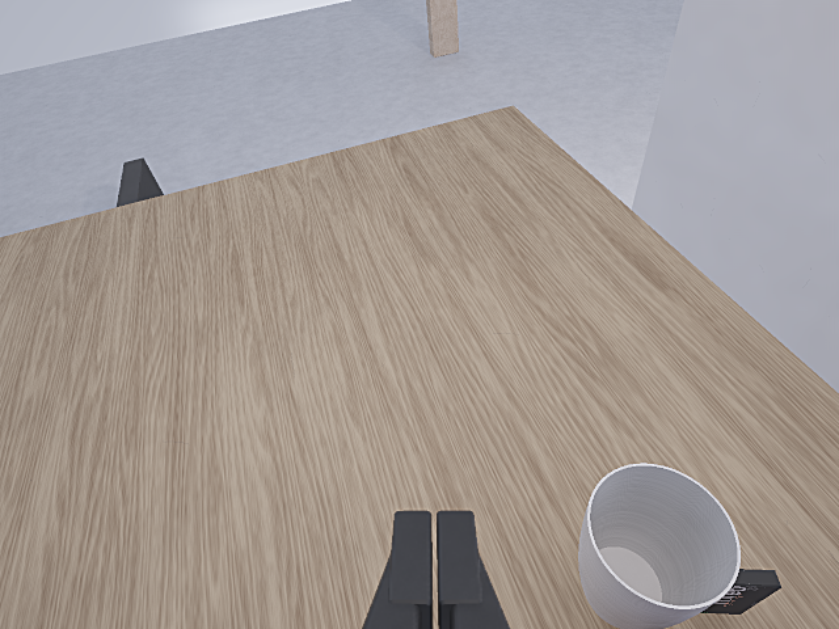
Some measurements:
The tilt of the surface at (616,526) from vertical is 9°.
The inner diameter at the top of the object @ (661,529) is 2.6 inches.
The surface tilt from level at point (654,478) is 89°.
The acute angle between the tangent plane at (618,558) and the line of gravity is 90°.
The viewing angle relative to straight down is 43°.
